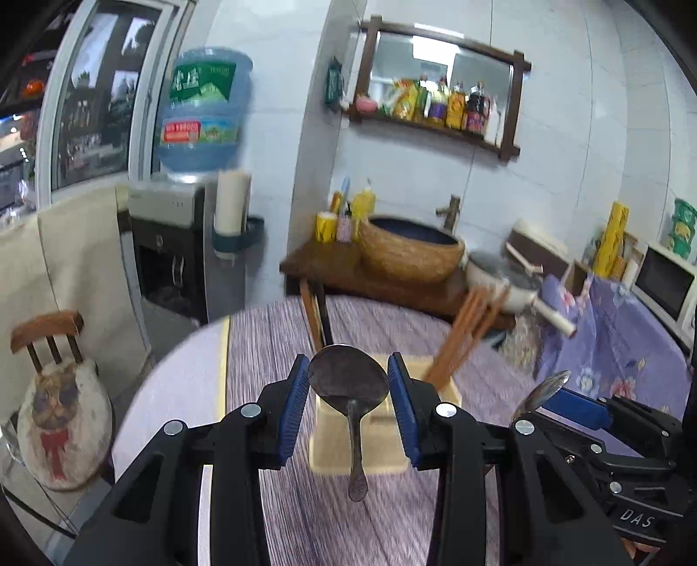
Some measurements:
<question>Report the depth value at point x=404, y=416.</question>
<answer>0.082 m</answer>
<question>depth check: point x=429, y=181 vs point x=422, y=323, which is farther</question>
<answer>point x=429, y=181</answer>
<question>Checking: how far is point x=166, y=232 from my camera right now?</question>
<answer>0.608 m</answer>
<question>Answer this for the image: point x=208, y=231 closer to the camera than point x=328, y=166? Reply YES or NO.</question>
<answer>YES</answer>
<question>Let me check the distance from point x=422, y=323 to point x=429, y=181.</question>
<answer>0.702 m</answer>
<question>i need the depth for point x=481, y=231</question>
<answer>1.082 m</answer>
